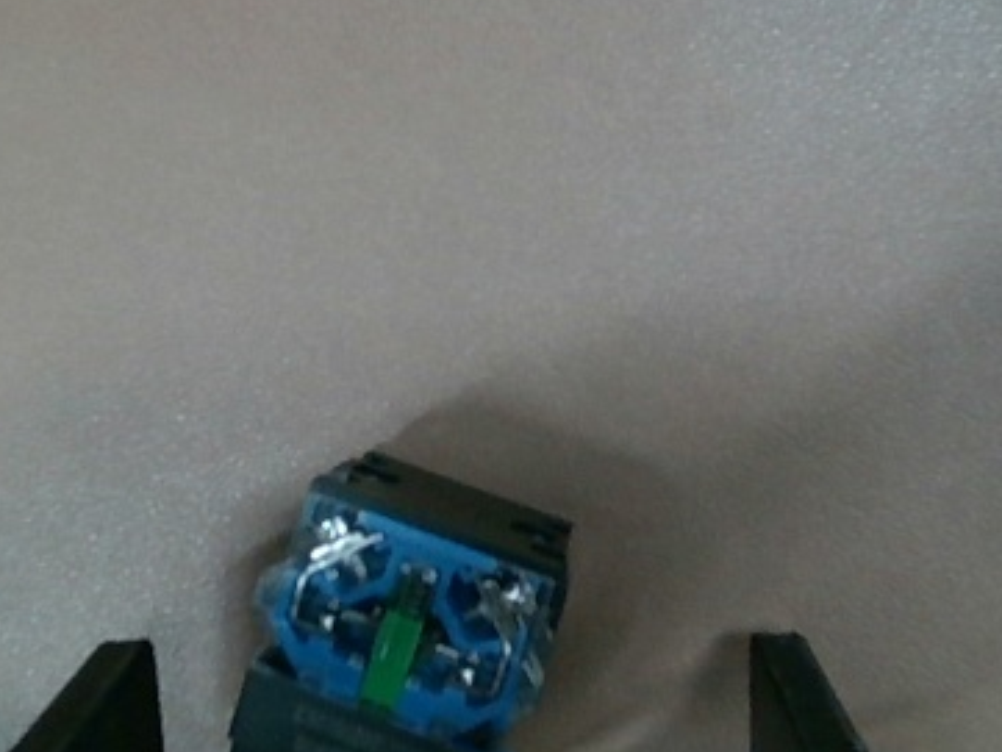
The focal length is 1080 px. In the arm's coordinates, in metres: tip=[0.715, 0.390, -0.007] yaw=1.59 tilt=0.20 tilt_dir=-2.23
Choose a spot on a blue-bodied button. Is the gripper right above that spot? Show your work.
Blue-bodied button: pixel (420, 611)
Spot straight below the gripper: (454, 661)
Error right in the image ≈ 0.002 m
Error up in the image ≈ 0.018 m
Image right, in the arm's axes = (cos(yaw), sin(yaw)) = (cos(1.59), sin(1.59)) = (-0.019, 1.000)
Image up, in the arm's axes = (-sin(yaw), cos(yaw)) = (-1.000, -0.019)
Move = error right × image right + error up × image up = 0.002 × (-0.019, 1.000) + 0.018 × (-1.000, -0.019) = (-0.018, 0.002) m
Target = tip + move = (0.715, 0.390) + (-0.018, 0.002) = (0.697, 0.392) m
Length of the move = √((-0.018)² + 0.002²) = 0.018 m
Lined up (within 0.02 m)? 0.018 < 0.02, so yes
